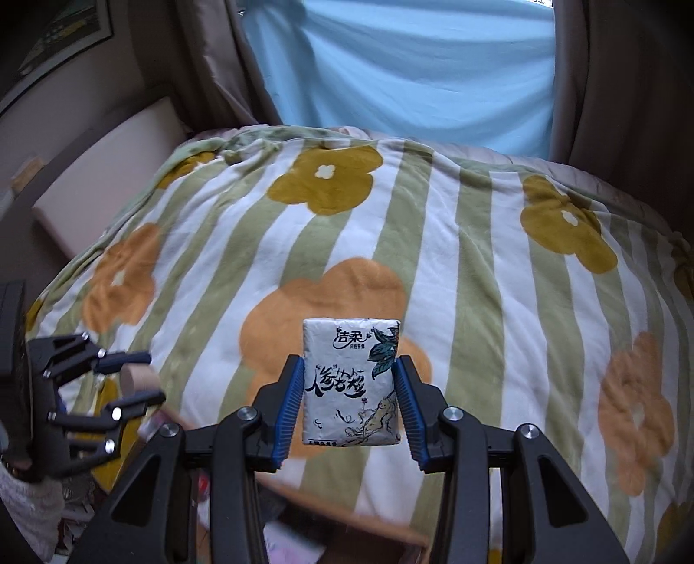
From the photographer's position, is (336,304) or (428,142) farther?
(428,142)

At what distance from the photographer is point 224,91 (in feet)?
2.086

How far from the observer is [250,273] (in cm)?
42.6

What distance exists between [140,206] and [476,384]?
0.788 meters

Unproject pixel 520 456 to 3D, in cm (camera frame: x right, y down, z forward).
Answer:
(5.1, 4.8, 5.4)

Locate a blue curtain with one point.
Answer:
(412, 74)

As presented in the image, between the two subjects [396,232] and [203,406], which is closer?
[203,406]

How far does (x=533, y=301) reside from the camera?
319mm

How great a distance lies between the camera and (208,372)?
32.9 cm

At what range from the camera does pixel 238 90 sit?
68.3 centimetres

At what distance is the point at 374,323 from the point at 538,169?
717mm

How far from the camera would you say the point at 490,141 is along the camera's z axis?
721 mm

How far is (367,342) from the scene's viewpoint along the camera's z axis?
4.59 inches

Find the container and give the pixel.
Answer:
(135, 380)

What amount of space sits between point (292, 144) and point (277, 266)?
1.420 feet

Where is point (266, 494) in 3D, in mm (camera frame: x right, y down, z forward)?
(-86, 215, 212)

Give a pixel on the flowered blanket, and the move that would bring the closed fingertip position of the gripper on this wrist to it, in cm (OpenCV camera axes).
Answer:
[477, 269], offset (19.9, -7.2, 24.1)

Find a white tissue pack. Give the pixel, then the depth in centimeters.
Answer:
(350, 382), 11.2 centimeters

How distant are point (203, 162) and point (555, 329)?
834 millimetres

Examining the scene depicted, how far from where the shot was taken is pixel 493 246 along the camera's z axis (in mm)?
397

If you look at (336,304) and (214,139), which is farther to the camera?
(214,139)
